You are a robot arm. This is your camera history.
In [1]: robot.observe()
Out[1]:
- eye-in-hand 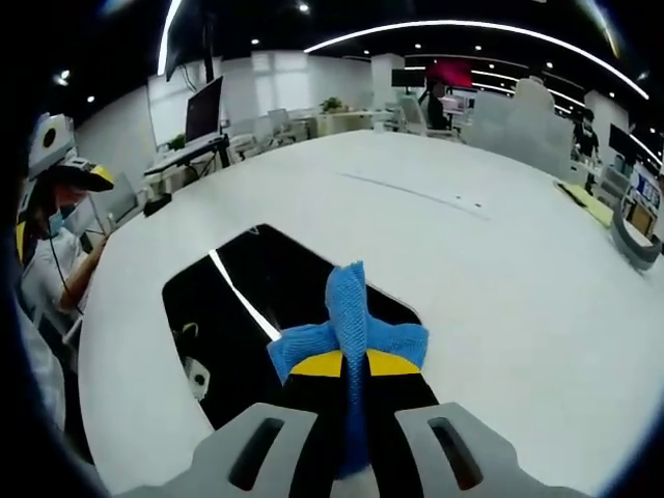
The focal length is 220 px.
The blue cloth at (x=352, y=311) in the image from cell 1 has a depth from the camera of 0.4 ft.
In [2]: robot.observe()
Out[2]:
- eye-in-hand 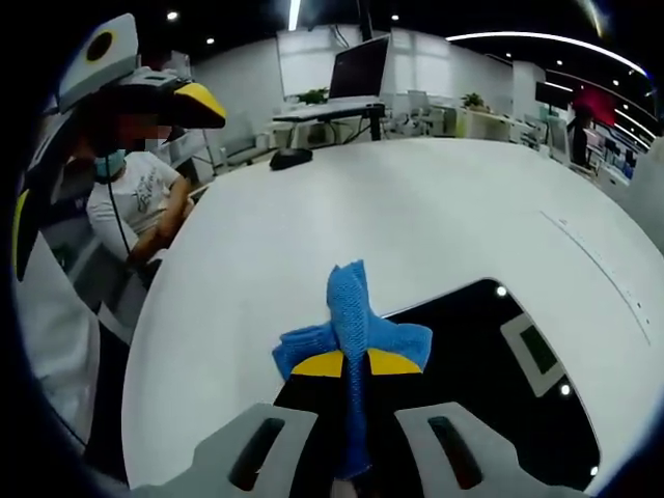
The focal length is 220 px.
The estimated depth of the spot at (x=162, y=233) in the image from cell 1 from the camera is 1.0 ft.
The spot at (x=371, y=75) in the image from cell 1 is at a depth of 15.6 ft.
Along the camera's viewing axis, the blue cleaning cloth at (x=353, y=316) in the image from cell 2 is 0.4 ft out.
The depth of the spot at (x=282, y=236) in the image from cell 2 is 0.8 ft.
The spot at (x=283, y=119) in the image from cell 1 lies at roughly 11.5 ft from the camera.
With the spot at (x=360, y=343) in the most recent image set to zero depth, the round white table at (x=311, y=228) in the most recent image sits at 0.5 ft.
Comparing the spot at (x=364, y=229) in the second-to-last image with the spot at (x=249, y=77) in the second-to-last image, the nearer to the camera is the spot at (x=364, y=229) in the second-to-last image.
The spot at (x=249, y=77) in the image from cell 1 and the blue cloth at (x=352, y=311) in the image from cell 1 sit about 17.3 ft from each other.
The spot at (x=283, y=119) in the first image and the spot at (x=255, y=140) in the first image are 2.3 ft apart.
